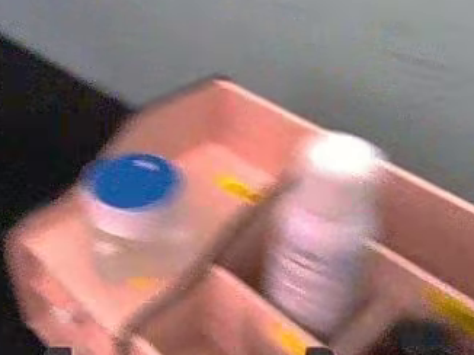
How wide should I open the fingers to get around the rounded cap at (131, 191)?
About 5.2 centimetres, judging by the image.
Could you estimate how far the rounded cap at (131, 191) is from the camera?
31.1 centimetres.
